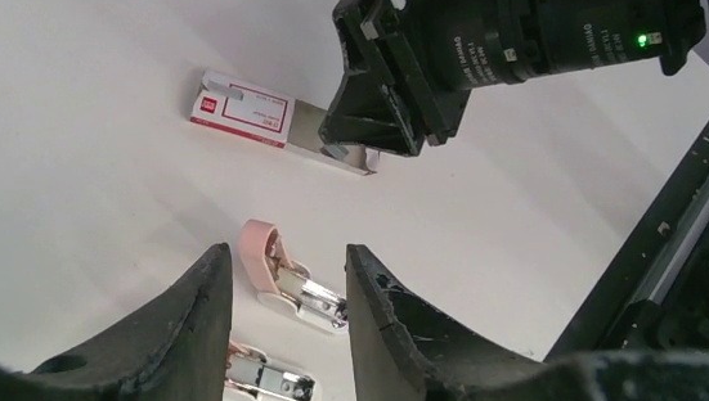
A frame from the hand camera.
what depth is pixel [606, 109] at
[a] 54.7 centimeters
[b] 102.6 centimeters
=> [a]
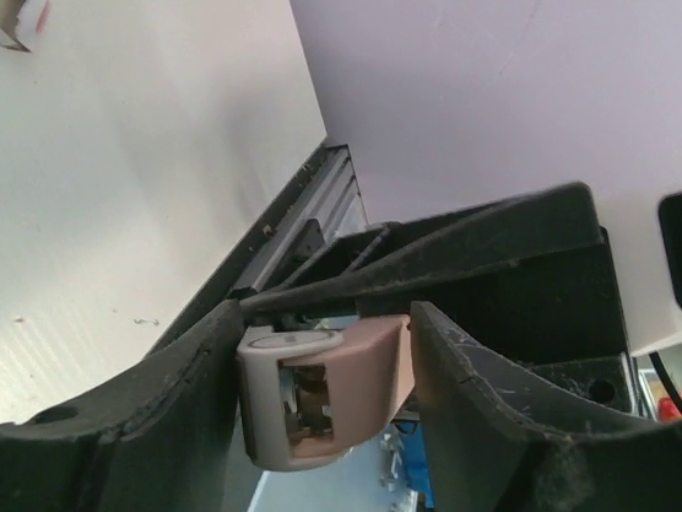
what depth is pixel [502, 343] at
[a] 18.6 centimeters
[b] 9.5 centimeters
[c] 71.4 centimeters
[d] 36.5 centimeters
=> [a]
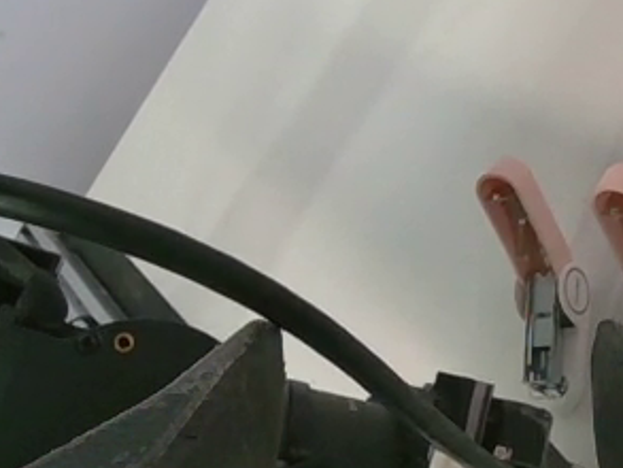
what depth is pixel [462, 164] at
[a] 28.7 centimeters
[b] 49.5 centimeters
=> [b]
